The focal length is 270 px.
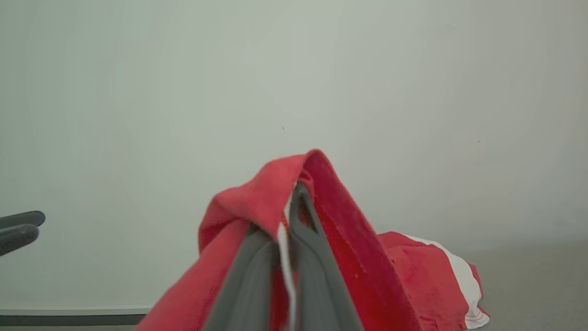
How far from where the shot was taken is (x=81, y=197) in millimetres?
732

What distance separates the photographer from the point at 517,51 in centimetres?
69.6

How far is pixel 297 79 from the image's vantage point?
69.6 centimetres

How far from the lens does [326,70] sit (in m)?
0.694

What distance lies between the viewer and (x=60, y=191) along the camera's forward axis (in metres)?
0.726

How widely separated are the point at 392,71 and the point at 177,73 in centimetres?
54.5

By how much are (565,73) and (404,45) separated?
1.532 feet

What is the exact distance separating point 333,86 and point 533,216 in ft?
2.408

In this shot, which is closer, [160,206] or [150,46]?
[150,46]

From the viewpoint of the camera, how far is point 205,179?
2.425 feet

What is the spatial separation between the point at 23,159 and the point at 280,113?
0.716m

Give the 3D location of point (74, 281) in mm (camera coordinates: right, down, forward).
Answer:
(-675, 355, 784)

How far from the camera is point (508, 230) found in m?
0.810

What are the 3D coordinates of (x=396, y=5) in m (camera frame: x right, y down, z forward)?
(0.250, -0.392, 0.667)

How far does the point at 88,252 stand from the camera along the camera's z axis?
76.7cm

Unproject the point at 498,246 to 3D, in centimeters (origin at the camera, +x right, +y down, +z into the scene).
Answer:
(63.8, 25.3, 82.2)

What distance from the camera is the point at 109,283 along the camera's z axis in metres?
0.791

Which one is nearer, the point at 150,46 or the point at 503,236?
the point at 150,46

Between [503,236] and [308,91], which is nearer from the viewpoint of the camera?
[308,91]

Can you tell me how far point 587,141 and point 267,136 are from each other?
3.050 ft

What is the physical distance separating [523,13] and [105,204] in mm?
1232
